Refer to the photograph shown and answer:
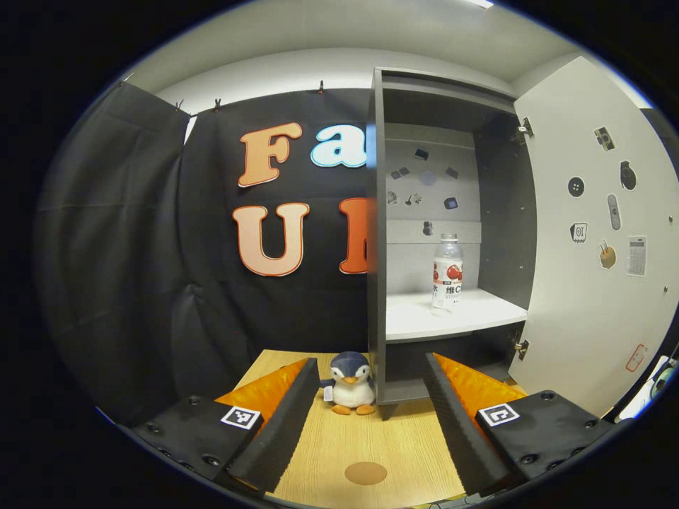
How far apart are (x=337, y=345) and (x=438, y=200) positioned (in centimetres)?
75.9

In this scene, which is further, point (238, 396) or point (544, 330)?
point (544, 330)

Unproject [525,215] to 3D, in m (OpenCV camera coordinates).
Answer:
(0.439, -0.111, 0.396)

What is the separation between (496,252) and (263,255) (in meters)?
0.836

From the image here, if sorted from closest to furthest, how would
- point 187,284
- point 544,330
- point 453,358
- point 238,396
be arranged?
1. point 238,396
2. point 544,330
3. point 453,358
4. point 187,284

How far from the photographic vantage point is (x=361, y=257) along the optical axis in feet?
2.738

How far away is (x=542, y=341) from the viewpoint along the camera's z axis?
11.58 inches

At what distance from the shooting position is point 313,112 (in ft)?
2.757

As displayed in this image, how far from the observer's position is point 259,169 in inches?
34.01

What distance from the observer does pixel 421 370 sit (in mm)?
491

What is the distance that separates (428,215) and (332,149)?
1.675ft

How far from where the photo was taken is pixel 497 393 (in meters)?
0.073

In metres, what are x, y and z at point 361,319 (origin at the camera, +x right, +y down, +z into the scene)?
(0.083, 0.297, 0.874)

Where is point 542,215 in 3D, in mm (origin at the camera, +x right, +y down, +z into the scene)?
(427, -98, 331)

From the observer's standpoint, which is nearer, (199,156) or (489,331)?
(489,331)

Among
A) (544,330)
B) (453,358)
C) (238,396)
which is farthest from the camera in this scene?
(453,358)

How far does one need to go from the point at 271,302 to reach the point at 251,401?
853mm

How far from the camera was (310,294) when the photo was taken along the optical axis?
88.0 cm

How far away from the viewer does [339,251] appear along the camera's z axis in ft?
2.806

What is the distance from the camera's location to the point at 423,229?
63.8cm

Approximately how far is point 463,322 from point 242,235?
85.7 centimetres

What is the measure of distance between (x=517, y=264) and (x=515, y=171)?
27.7 cm

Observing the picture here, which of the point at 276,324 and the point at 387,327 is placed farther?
the point at 276,324
